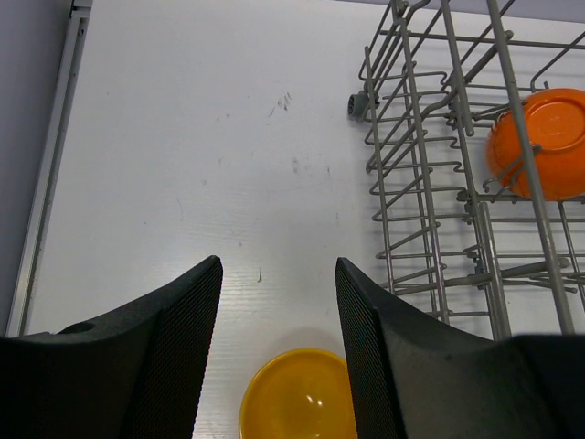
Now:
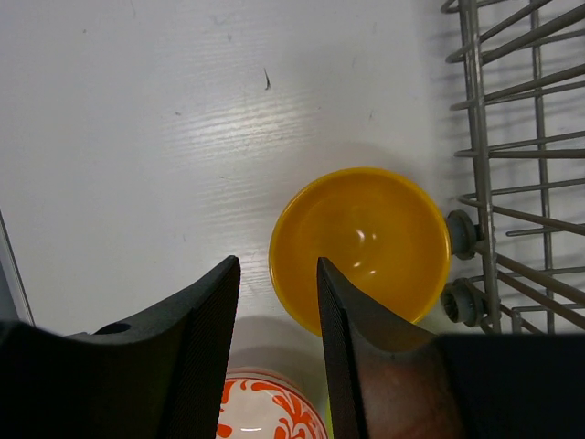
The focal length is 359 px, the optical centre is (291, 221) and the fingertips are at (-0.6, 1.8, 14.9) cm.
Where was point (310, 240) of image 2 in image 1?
[272, 401]
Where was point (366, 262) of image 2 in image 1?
[314, 427]
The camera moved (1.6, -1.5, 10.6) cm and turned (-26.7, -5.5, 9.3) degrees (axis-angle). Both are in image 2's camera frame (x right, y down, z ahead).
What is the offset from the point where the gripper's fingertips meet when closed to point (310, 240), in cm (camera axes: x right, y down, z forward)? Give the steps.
In image 1: (272, 401)
Lens distortion: small
Without the rotation = (272, 401) rotated by (26.7, 5.5, -9.3) degrees = (321, 219)
Parallax in y = 219 − 240 = -21 px
Pixels from centre = 219 − 221 = -2 px
Depth = (focal length × move down − pixels from centre × move ahead) / parallax = (359 × (-1.5) − (-2) × 10.6) / (-21) = (-538.5 − (-21.2)) / (-21) = -517.3 / (-21) = 24.6 cm
Right of the camera = (x − centre x) × depth / focal length = (310 − 291) × 24.6 / 359 = 1.3 cm
Down from the camera = (y − centre y) × depth / focal length = (240 − 221) × 24.6 / 359 = 1.3 cm
From the fingertips = (right, down, depth) − fingertips = (1.3, 1.3, 24.6) − (-0.6, 1.8, 14.9) = (1.9, -0.5, 9.7) cm
Between the fingers? no
